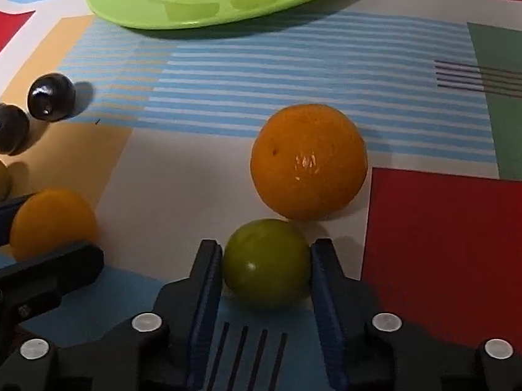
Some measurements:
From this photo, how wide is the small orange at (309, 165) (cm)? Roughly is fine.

4

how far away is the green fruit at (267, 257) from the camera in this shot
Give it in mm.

107

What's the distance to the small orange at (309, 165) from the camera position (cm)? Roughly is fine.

12

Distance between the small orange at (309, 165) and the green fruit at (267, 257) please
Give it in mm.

30

